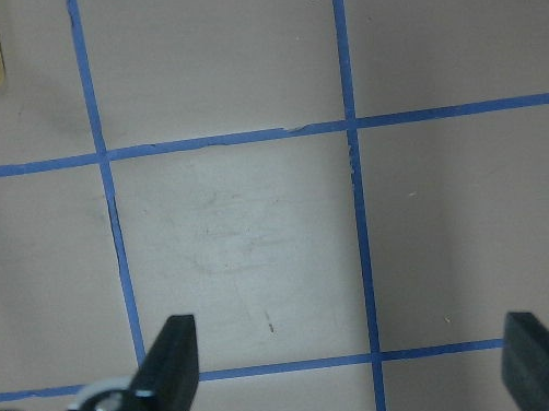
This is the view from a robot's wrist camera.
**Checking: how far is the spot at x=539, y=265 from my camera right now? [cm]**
It's roughly 48.7 centimeters from the lens.

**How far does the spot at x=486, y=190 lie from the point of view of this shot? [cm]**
It's about 47.7 centimeters away.

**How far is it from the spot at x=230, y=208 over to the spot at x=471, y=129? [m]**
It's about 0.242 meters.

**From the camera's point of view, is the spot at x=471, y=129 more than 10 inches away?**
Yes.

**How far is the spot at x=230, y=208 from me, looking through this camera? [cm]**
About 50.1 centimeters.

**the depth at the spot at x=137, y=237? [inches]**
20.3 inches, roughly.

